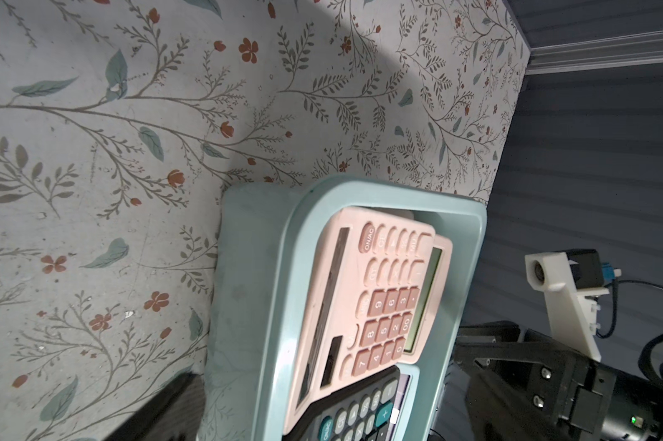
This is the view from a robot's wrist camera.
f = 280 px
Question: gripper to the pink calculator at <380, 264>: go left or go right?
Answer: It's right for the pink calculator at <380, 264>.

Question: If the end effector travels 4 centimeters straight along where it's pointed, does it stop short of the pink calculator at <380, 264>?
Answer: yes

